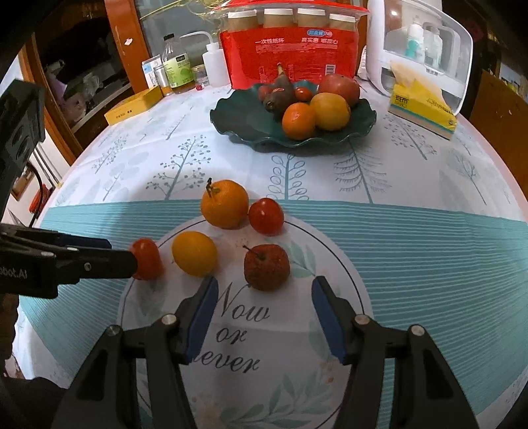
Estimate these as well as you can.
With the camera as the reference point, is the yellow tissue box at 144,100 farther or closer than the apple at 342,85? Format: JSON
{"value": "farther"}

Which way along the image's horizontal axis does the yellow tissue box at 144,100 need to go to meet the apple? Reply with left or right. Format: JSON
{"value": "right"}

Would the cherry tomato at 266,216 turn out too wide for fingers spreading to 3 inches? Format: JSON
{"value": false}

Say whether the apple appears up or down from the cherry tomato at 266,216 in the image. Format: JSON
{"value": "up"}

